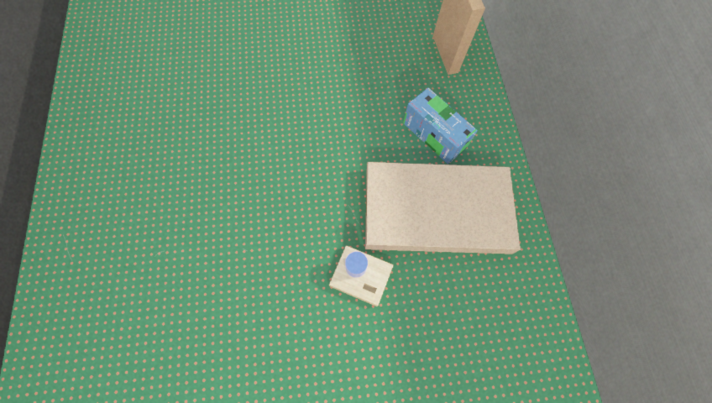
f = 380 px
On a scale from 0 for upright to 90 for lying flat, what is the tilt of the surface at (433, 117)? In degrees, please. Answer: 89
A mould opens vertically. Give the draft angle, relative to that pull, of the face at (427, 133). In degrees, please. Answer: 0
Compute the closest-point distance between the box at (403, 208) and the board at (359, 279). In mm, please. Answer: 7
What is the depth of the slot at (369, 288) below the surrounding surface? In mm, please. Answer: 9
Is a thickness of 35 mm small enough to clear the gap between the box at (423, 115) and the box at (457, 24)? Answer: yes
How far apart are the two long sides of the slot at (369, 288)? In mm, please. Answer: 7
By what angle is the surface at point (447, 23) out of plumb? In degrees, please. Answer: 0
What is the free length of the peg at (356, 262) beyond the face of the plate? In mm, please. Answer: 25
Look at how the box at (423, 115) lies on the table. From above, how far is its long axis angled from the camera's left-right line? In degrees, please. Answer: 48
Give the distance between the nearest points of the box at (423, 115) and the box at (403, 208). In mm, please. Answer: 13
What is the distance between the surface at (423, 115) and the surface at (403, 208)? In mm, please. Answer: 126
